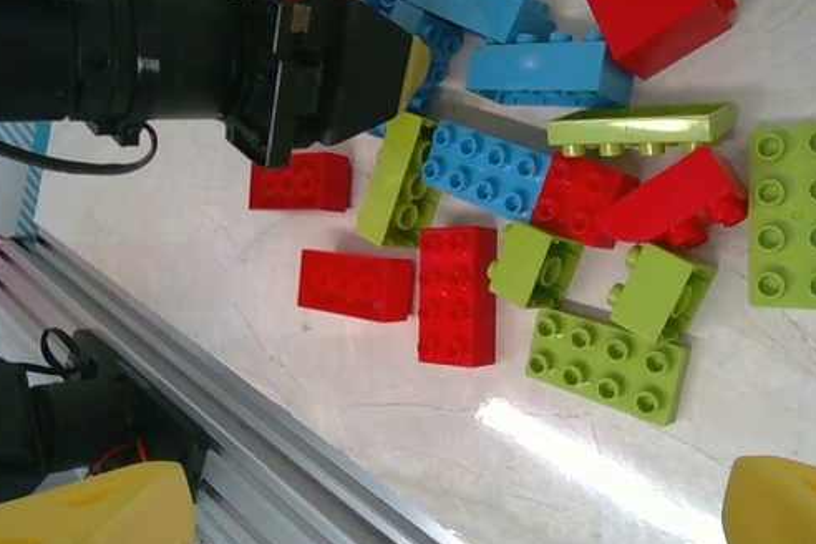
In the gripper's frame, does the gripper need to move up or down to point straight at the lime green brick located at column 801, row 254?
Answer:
down
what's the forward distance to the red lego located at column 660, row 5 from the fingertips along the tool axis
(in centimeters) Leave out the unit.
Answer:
18.1
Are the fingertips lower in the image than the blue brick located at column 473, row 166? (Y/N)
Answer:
Y.
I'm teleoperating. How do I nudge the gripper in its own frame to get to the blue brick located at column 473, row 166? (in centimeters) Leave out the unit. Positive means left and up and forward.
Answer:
[-1.0, -2.5, 21.3]
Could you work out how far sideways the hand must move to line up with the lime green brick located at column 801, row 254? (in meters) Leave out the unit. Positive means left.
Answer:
-0.120
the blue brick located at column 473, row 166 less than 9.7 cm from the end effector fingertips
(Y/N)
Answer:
N.
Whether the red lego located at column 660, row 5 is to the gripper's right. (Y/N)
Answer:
Y.
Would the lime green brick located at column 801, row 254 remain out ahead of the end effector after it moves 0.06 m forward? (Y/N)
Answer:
Y.
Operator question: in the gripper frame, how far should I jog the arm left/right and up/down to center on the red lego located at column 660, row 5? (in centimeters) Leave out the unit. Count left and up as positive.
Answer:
[-7.5, 4.8]
